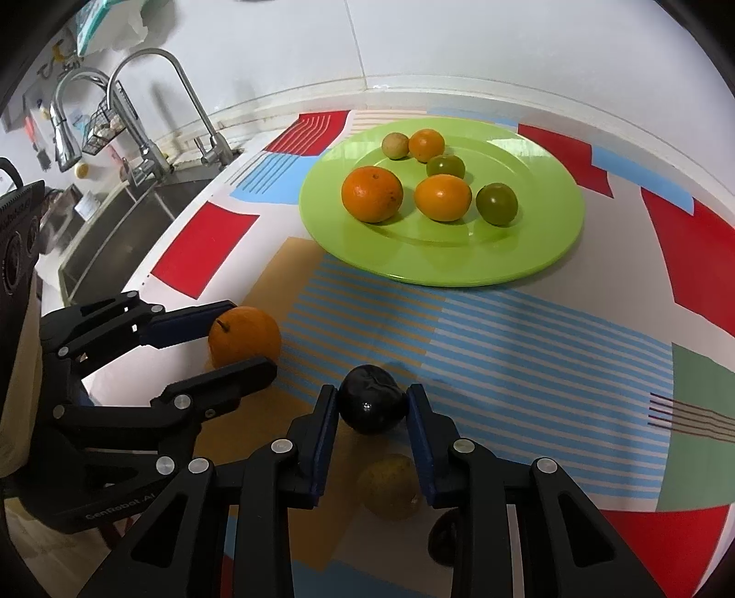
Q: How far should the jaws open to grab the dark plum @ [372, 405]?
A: 1.2 in
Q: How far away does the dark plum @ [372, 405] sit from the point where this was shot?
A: 4.1 in
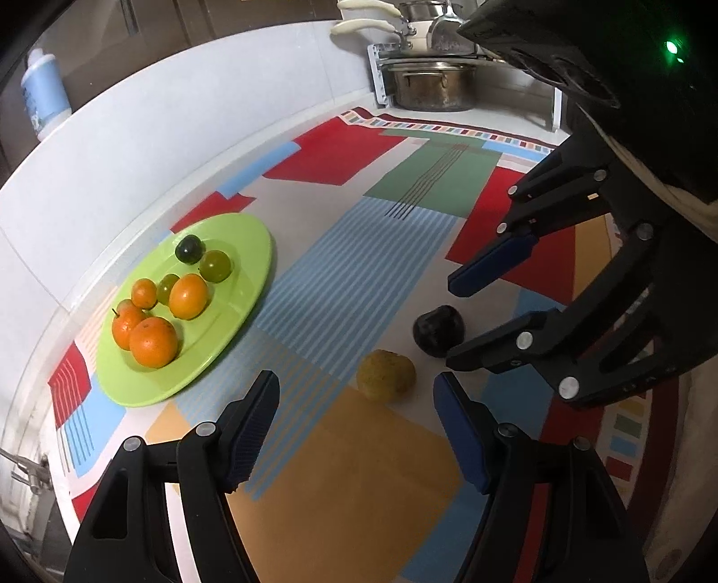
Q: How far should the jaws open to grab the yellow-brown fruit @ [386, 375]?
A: 1.1 in
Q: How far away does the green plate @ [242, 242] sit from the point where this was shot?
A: 9.2 in
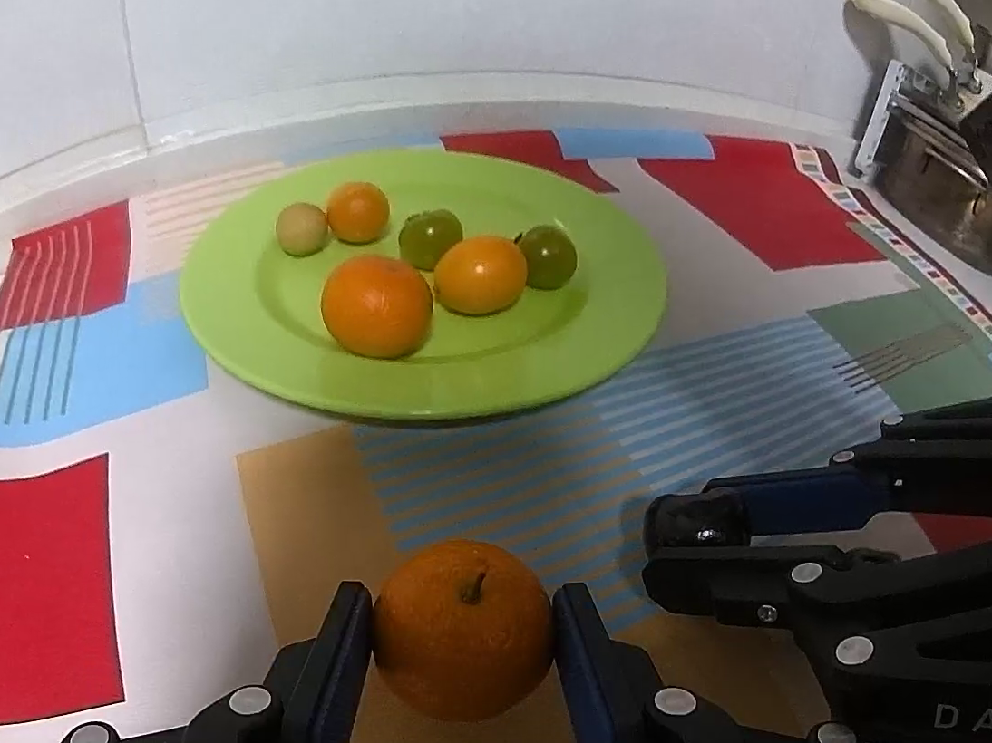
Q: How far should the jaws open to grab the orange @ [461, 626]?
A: 1.4 in
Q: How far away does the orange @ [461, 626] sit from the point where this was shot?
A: 4.0 in
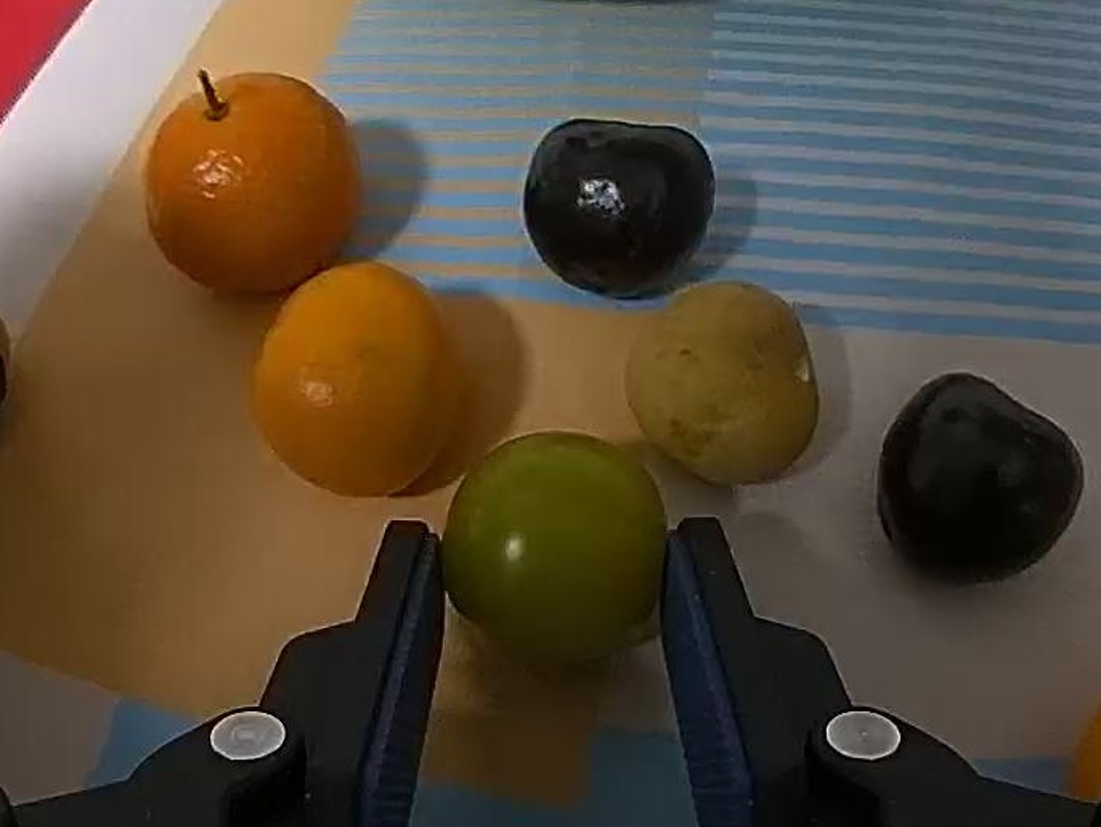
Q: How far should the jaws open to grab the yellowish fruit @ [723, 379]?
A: 1.0 in
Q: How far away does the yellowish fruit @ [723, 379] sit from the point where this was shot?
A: 5.0 in
